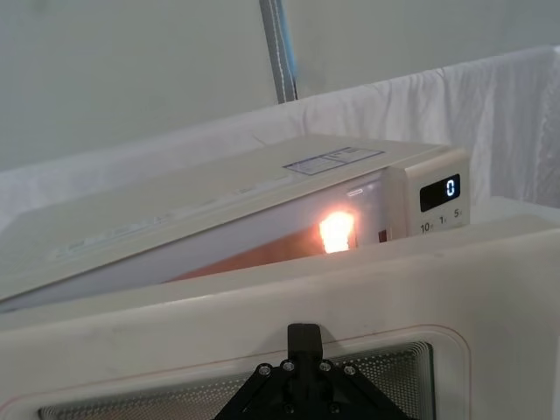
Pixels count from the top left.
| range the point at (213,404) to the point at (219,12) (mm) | 808 |
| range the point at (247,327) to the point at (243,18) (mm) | 797 |
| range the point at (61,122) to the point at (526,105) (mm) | 1109 |
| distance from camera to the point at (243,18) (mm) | 790 |
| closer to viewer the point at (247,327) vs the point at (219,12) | point at (247,327) |
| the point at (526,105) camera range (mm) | 898 |
